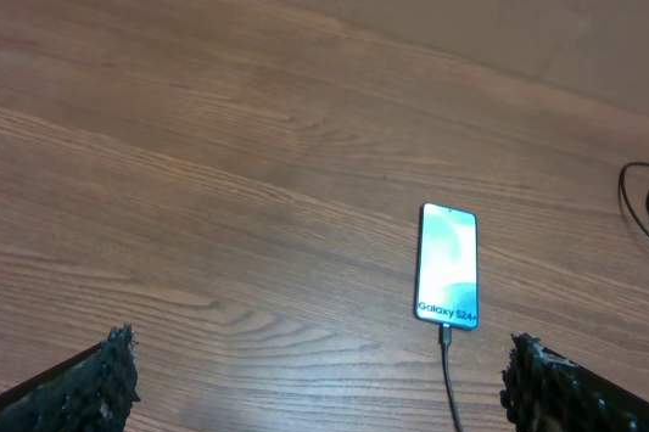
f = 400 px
camera to the phone at <448, 281> distance pls
(in cm) Digits only. Answer: 47.6
I'm about to grab the phone at <448, 281>. How wide is it? (in cm) Digits only. Answer: 7.5
